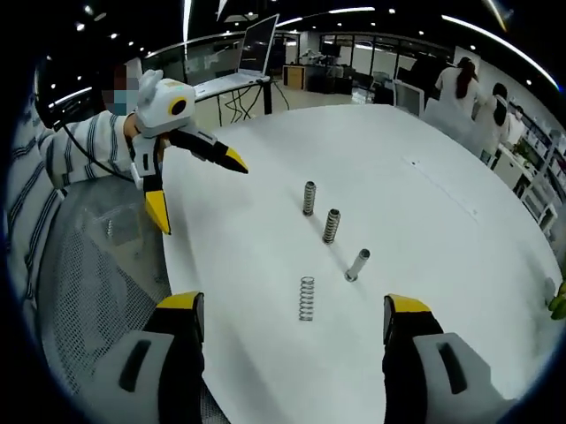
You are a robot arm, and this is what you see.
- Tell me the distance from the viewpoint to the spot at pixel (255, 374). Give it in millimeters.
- Roughly 145 millimeters.
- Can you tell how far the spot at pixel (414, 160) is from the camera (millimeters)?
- The camera is 431 millimeters from the spot at pixel (414, 160).
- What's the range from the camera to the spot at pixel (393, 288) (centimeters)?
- Approximately 20.8 centimeters.
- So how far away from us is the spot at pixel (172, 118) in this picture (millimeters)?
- Around 178 millimeters.
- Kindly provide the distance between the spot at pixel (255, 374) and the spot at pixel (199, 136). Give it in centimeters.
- Roughly 31.5 centimeters.
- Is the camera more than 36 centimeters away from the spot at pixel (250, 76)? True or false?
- True.
